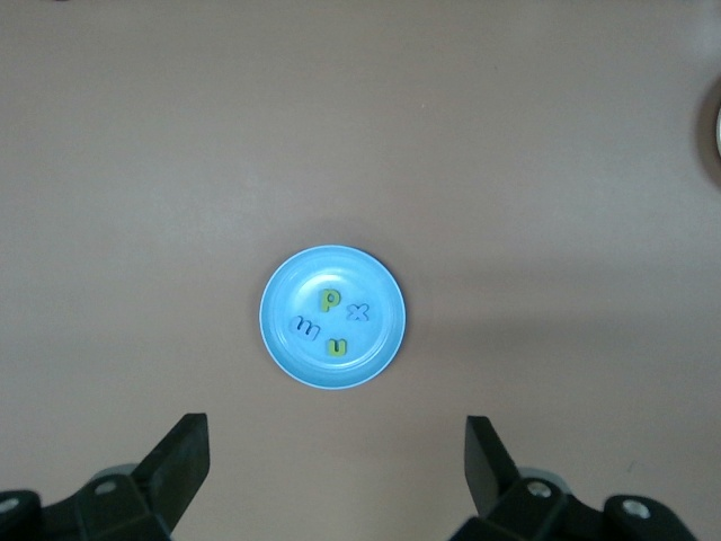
<question>How far apart, point to point, are point (x=701, y=330) and point (x=379, y=523)?
a: 545 mm b: 787 mm</question>
<answer>a: 545 mm</answer>
<question>How far does point (x=653, y=425) lie from the point of view of this shot?
a: 629 mm b: 1790 mm c: 373 mm d: 1061 mm</question>
<answer>a: 629 mm</answer>
<question>From this vantage point, how far off is point (x=692, y=437)?
a: 92 mm b: 175 mm c: 332 mm d: 630 mm</question>
<answer>d: 630 mm</answer>
<question>Give the depth of point (x=365, y=346) relative to the camera.
a: 366 mm b: 617 mm c: 1757 mm d: 1041 mm</question>
<answer>b: 617 mm</answer>
<question>does point (x=452, y=97) exceed 300 mm in distance from the camera
a: No b: Yes</question>
<answer>b: Yes</answer>
<question>Can you estimate how far point (x=692, y=437) is from point (x=653, y=425)?
a: 34 mm b: 19 mm c: 103 mm d: 59 mm</question>
<answer>d: 59 mm</answer>
<question>What's the z-distance of point (x=379, y=523) from the camera?
a: 333 mm b: 649 mm</question>
<answer>b: 649 mm</answer>
